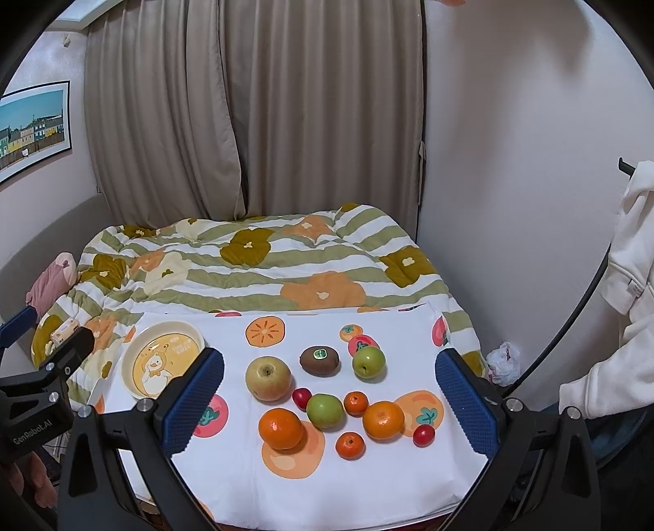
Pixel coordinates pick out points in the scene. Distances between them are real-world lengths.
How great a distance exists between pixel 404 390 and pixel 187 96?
5.191ft

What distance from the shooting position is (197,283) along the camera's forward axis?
901 mm

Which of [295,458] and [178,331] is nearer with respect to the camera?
[295,458]

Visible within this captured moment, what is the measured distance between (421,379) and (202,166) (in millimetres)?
1385

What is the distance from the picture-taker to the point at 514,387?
1.569 feet

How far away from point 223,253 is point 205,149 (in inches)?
23.17

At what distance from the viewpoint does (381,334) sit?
47.5 cm

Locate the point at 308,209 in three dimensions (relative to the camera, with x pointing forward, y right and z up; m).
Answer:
(1.464, -0.115, 0.418)

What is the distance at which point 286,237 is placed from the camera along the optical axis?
41.30 inches

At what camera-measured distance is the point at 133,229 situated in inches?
48.78

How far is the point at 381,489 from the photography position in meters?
0.24

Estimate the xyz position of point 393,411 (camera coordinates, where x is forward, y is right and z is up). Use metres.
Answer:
(0.302, 0.090, -0.181)

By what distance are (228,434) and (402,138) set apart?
1.52 meters

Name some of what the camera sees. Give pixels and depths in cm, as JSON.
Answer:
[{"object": "kiwi", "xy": [320, 360], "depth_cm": 38.9}, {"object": "white printed cloth", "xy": [368, 490], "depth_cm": 23.9}, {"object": "yellow apple", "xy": [268, 378], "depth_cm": 34.0}, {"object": "striped quilt", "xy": [254, 270], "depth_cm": 97.7}, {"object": "duck plate", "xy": [162, 362], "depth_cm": 39.8}]

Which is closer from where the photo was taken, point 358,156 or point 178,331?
point 178,331

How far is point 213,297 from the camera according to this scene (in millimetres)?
863

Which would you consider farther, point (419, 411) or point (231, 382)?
point (231, 382)

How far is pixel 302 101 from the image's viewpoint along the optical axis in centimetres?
109.2
